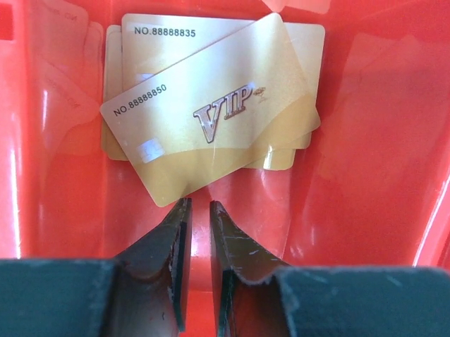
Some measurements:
The real width of the gold card at (x=223, y=108) is roughly 5.3 centimeters.
Along the camera's viewing axis, the gold card at (x=223, y=108) is 13.2 centimeters out.
Based on the photo, the length of the gold card at (x=223, y=108) is estimated at 8.4 centimeters.
